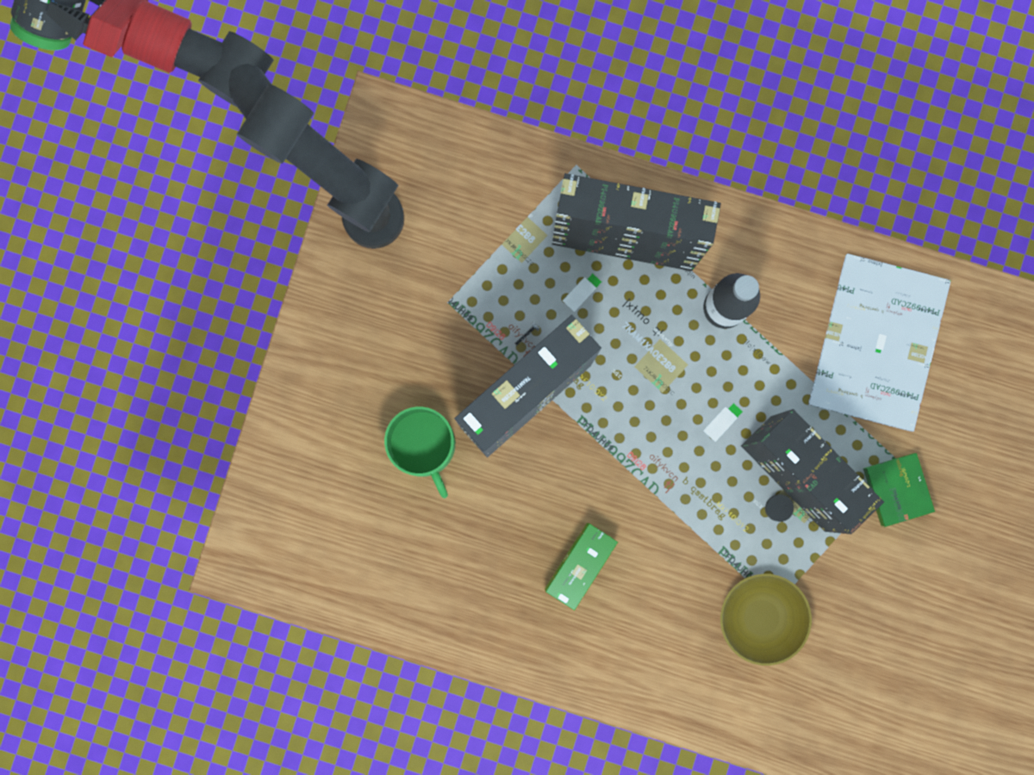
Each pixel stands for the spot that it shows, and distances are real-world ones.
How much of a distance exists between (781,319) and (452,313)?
1.487 feet

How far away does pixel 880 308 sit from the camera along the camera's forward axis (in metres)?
2.469

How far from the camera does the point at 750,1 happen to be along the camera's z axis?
3.367 metres

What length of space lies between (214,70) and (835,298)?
90.3 centimetres

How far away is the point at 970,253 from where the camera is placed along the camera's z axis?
131.43 inches

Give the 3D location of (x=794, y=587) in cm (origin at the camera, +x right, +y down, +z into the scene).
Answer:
(37.3, 26.9, 241.0)

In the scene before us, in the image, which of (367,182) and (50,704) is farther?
(50,704)

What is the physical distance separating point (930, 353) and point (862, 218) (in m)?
0.920

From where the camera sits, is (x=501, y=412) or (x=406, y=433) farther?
(x=406, y=433)

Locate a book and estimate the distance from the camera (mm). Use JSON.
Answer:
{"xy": [879, 343], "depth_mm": 2466}

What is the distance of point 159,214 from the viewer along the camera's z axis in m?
3.337

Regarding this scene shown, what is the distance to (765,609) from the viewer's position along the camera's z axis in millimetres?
2448

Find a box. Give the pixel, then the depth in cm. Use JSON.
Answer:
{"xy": [900, 489], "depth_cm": 243.6}

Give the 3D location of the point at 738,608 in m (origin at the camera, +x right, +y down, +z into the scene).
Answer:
(0.301, 0.301, 2.445)

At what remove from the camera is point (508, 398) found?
2166 millimetres

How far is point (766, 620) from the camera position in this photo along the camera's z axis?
8.028ft

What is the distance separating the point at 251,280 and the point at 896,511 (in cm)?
139.8

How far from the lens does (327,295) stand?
247.8 centimetres

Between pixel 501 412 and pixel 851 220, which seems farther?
pixel 851 220
